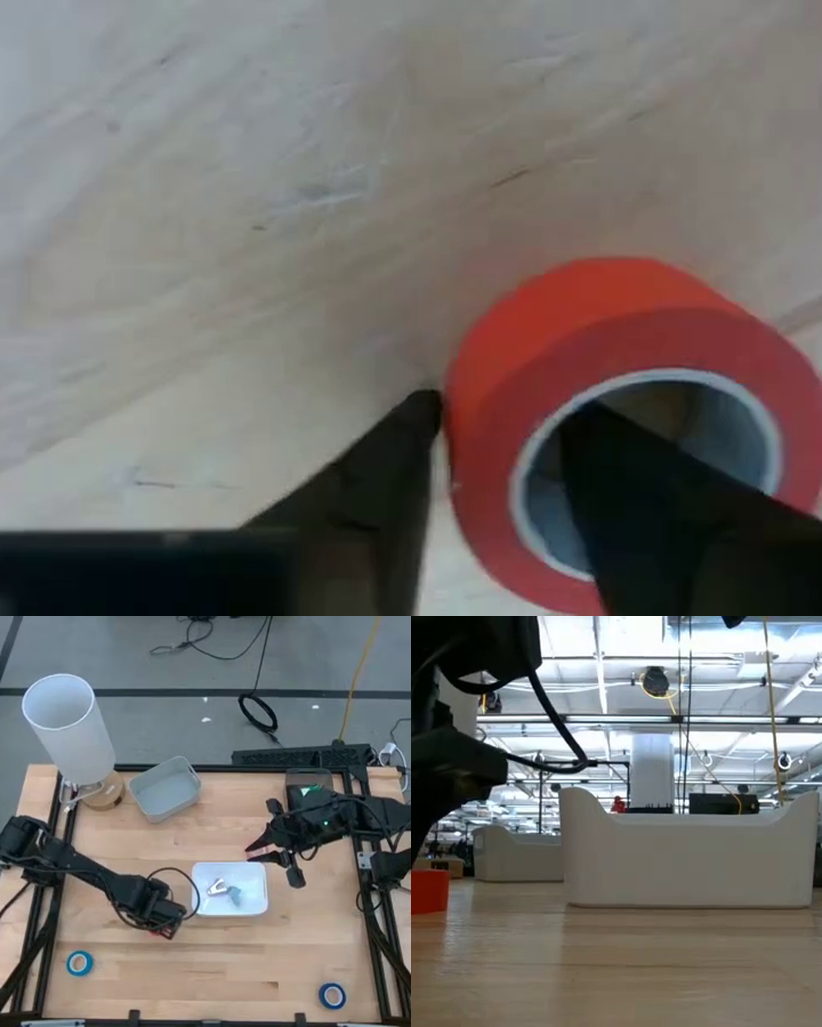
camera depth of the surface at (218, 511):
0.113 meters
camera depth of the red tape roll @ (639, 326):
0.068 meters
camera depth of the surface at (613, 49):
0.077 meters
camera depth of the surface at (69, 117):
0.084 meters
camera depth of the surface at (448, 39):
0.078 meters
